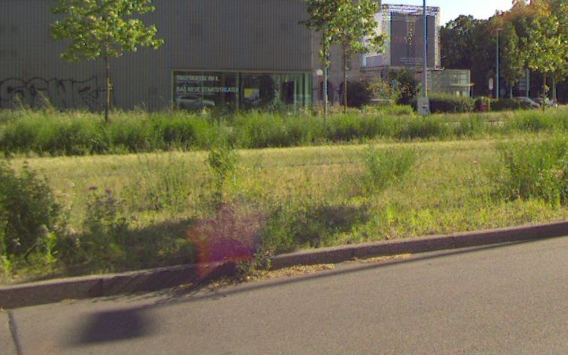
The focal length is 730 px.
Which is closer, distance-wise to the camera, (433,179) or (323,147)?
(433,179)

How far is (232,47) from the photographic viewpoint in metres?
38.5

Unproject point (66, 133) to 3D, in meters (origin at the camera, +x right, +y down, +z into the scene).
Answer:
(-4.26, -0.88, 15.48)

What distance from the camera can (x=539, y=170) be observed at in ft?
29.0

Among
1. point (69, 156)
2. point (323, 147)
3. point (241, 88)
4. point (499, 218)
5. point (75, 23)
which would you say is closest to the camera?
point (499, 218)

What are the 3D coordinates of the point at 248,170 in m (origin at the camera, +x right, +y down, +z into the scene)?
(-0.44, -0.10, 10.03)

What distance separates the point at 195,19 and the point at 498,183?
100ft

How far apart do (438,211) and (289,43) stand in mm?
32793

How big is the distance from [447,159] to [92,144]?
7635mm

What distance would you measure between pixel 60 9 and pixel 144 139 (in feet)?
73.8

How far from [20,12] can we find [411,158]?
28.5m

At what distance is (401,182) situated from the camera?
964 centimetres

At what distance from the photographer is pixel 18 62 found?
35675mm

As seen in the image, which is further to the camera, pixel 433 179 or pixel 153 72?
pixel 153 72

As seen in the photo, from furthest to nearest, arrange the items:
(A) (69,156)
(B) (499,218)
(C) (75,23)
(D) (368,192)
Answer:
(C) (75,23), (A) (69,156), (D) (368,192), (B) (499,218)

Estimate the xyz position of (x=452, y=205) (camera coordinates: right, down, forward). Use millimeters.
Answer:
(1766, 293, 7523)

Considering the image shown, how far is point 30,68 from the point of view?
35.9m

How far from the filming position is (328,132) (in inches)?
696

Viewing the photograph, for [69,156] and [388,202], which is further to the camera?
[69,156]

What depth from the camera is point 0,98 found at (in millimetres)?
35658

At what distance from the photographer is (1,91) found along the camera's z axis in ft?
117

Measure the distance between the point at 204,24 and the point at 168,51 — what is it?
2.23 meters

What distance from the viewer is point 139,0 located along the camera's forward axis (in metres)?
36.9
